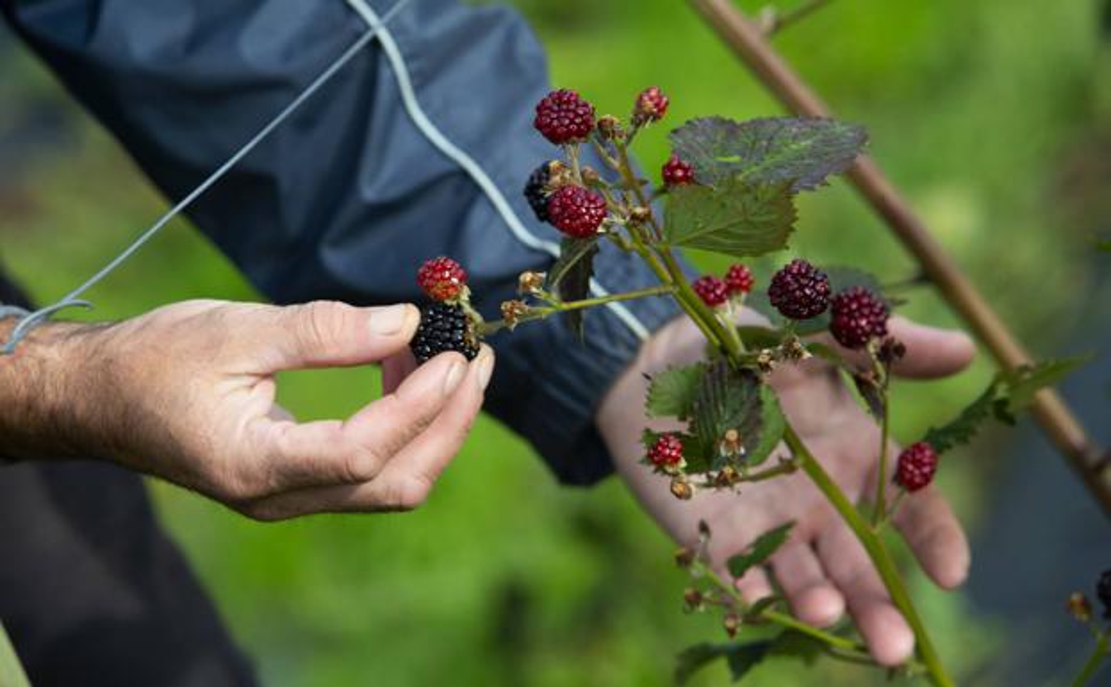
Input: Compute the real length of the plant stem located at column 575, row 306.
[A] 6.8 centimetres [B] 0.7 centimetres [C] 1.5 centimetres [D] 3.2 centimetres
Output: A
Input: Please, the length of the green leaf located at column 769, row 148?
[A] 10.9 centimetres [B] 6.3 centimetres
Output: B
Input: From this photo, how wide is the plant stem located at column 575, row 306?
Output: 0.3 centimetres
Input: Length of the straight line joining the green leaf located at column 769, row 148 and the ripe black blackberry located at column 444, row 332?
[A] 50.7 centimetres [B] 13.2 centimetres [C] 25.9 centimetres
Output: B
